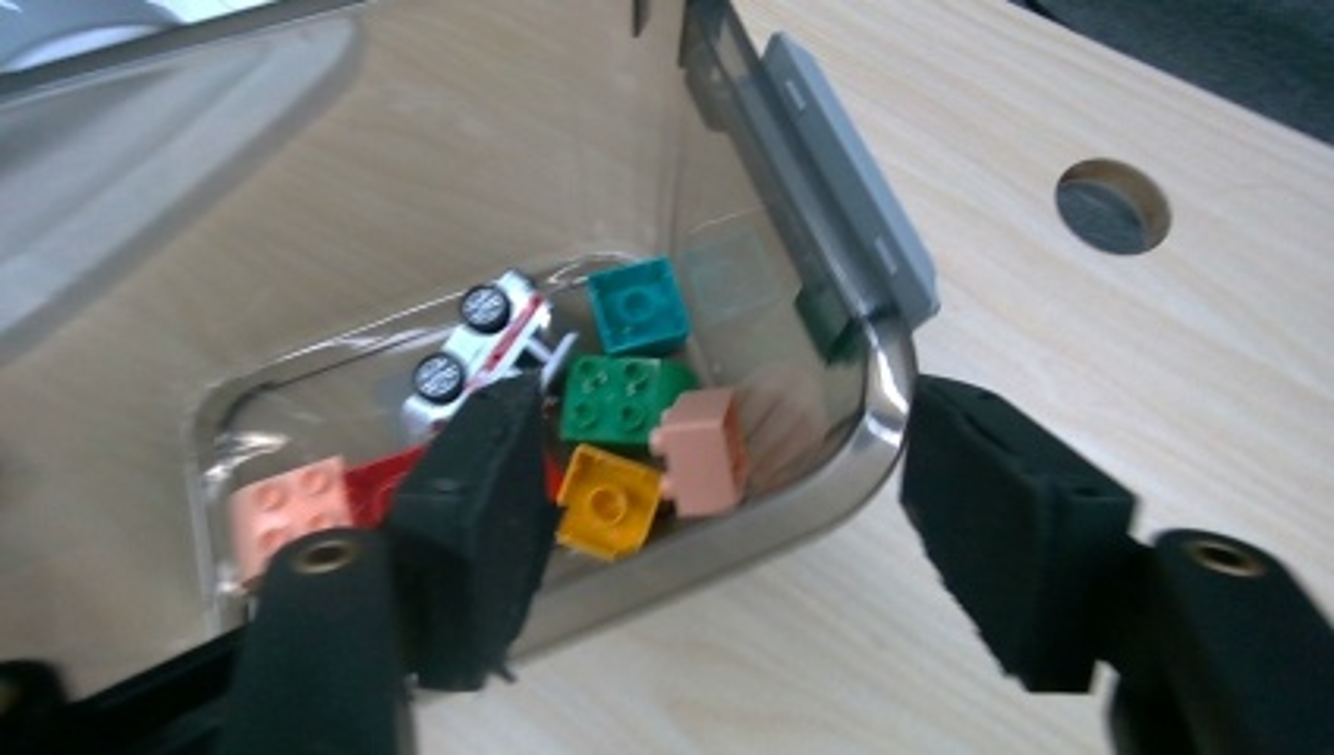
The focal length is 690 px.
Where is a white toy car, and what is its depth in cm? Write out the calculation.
Position in the image: (501, 306)
Opposite edges: (412, 380), (550, 318)
Apparent span = sqrt((550 - 412)^2 + (380 - 318)^2) = 151 px
Physical span: about 4.9 cm
Depth = focal length * physical span / apparent span = 690 * 4.9 / 151 = 22.4 cm
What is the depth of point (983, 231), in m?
0.296
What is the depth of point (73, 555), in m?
0.250
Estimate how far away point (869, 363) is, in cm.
13.6
